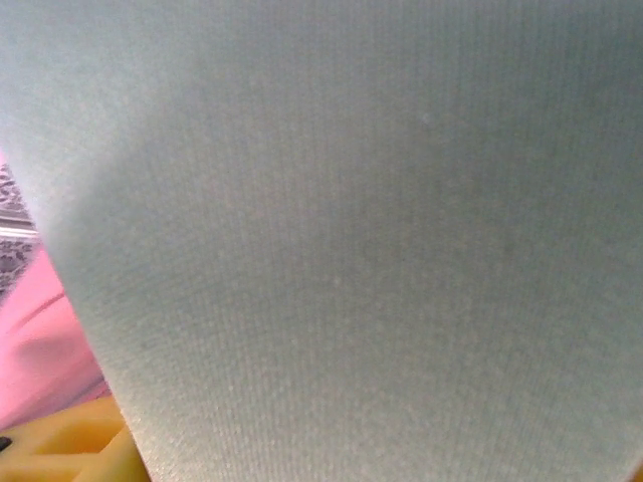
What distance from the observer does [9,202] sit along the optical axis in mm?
624

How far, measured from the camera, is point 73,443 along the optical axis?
2.70 inches

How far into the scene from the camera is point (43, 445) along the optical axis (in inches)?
2.44

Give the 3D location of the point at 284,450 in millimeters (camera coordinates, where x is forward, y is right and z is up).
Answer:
(59, -6, -31)

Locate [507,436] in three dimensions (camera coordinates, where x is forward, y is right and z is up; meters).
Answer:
(0.057, 0.027, -0.028)

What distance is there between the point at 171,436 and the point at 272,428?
0.016 meters

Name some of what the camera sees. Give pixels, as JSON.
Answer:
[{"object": "mint-green pouch", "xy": [381, 241]}]

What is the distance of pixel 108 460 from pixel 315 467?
31 millimetres

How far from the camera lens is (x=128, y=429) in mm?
65

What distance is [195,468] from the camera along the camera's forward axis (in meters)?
0.060

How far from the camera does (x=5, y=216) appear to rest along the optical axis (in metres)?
0.647

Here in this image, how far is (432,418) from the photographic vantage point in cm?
5.7

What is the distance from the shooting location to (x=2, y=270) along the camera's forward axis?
646 mm
